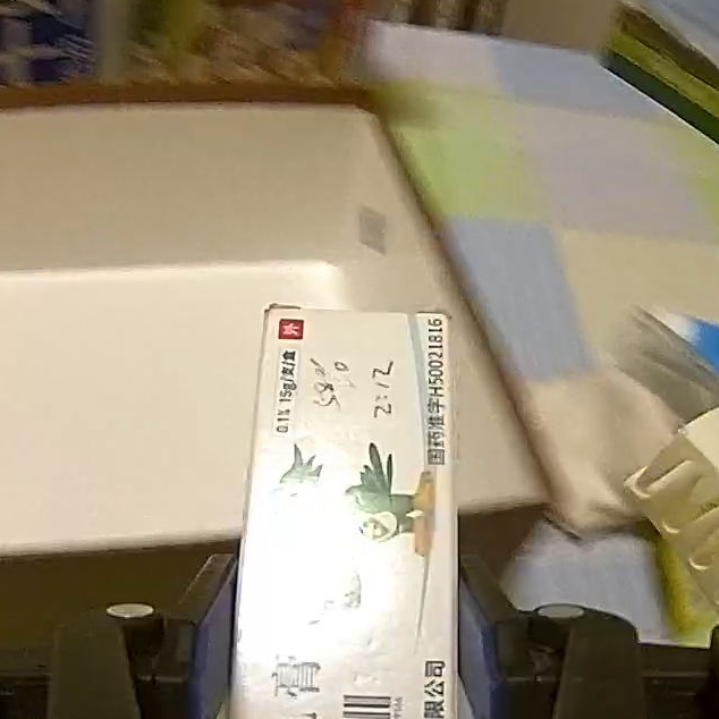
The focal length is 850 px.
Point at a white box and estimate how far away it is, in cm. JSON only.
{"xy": [341, 711], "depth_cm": 13.0}
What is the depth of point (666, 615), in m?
0.368
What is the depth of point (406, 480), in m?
0.147
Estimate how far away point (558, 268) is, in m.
0.530
